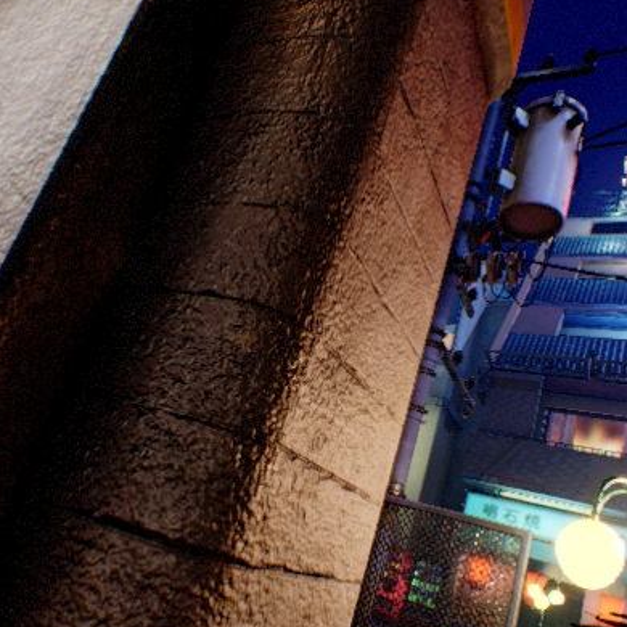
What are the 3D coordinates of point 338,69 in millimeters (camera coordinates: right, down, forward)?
(99, -921, 2143)

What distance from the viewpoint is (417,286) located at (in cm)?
262

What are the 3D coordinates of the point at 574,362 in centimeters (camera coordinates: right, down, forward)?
(618, 121, 1201)

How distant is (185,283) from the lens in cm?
186

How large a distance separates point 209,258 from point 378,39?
114 cm

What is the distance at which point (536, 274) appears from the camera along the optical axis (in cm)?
1830

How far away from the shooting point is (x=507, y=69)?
3405 millimetres

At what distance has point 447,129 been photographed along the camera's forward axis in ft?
9.28

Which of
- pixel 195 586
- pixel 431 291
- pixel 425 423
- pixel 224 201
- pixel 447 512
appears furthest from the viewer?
pixel 425 423

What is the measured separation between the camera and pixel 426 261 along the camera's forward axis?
2.71 metres

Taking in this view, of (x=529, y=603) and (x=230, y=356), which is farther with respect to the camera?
(x=529, y=603)

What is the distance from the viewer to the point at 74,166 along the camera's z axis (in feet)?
6.22

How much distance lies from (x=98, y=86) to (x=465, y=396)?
616cm

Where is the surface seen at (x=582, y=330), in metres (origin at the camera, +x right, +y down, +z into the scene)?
(8.59, 0.61, 16.32)

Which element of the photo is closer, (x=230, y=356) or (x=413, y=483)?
(x=230, y=356)

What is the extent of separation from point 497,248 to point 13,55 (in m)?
6.77

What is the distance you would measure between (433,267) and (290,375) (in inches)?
54.8

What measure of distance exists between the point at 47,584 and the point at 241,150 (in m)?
1.64

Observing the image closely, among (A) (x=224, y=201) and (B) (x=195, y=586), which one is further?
(A) (x=224, y=201)

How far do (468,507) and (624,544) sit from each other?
3633mm

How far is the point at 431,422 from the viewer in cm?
1675

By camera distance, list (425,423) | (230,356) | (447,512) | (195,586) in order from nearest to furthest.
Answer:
(195,586) → (230,356) → (447,512) → (425,423)

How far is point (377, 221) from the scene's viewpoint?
7.12 feet
